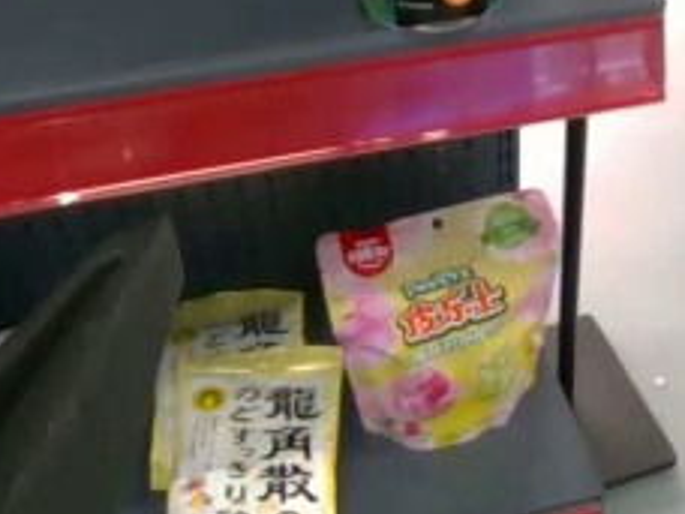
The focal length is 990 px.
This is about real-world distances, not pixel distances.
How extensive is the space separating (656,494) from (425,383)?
73.1 centimetres

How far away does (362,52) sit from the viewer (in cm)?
44.9

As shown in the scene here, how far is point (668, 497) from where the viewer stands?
1.336 m

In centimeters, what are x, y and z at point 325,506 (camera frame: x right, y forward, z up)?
(-1.0, 75.6, -18.8)

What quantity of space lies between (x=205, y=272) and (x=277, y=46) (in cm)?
48.3

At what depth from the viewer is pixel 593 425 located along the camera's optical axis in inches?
54.63

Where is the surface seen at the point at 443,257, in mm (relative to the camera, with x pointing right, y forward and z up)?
(73, 703, 0)

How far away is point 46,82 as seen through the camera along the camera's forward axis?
0.450 meters

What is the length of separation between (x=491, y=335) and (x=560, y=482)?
0.439 ft

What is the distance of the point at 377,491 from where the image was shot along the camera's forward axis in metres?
0.779

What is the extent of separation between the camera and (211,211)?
34.60 inches

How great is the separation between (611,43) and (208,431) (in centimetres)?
47.8

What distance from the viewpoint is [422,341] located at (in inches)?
28.94

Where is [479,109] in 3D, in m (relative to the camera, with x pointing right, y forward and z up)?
(0.065, 0.460, 0.068)

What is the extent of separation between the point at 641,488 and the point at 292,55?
1.084m

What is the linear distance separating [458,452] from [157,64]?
46.0cm

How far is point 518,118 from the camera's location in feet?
1.516

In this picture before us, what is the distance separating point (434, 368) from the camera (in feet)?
2.469
